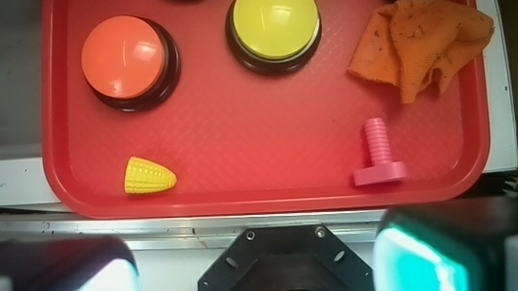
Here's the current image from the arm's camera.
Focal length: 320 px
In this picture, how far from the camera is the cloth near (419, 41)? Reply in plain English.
The z-distance from the camera to the cloth near (419, 41) is 26.7 centimetres.

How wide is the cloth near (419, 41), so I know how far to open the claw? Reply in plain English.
A gripper closing on the cloth near (419, 41) needs an opening of about 9.8 centimetres.

